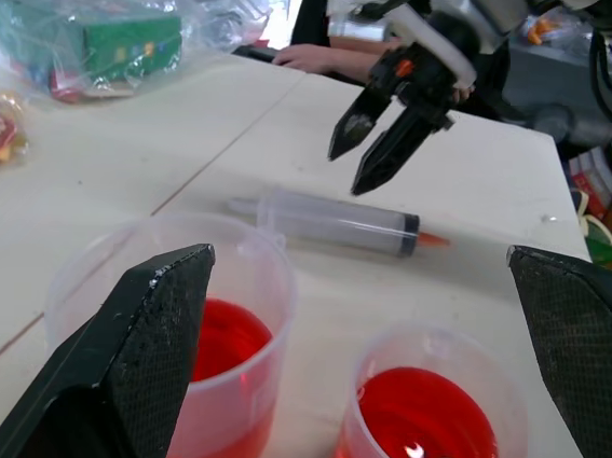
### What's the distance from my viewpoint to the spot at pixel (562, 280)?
Approx. 8 centimetres.

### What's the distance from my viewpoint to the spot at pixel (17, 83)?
Approx. 51 centimetres.

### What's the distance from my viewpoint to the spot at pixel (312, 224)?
Approx. 34 centimetres.

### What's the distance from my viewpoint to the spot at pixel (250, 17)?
Approx. 65 centimetres.

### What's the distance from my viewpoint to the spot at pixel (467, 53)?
Approx. 27 centimetres.

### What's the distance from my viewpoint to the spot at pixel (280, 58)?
Approx. 85 centimetres.

